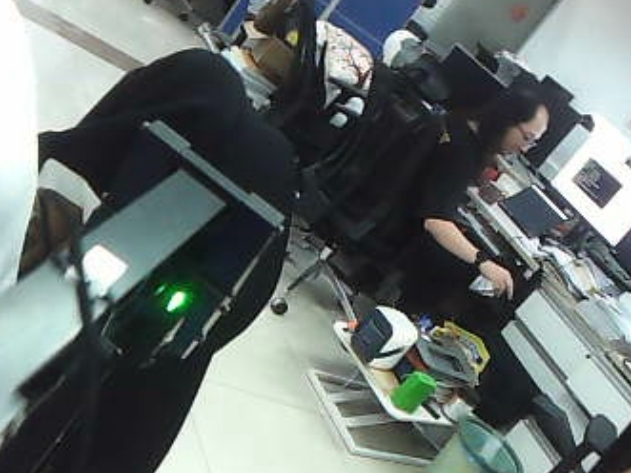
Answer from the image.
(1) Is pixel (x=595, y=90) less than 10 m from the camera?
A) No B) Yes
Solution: B
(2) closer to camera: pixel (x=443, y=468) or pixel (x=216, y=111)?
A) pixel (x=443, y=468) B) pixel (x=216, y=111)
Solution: B
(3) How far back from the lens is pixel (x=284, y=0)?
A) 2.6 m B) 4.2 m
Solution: B
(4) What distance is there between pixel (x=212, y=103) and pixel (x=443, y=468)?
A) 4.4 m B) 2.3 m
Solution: B
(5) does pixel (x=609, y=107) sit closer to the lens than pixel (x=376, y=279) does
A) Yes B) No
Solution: B
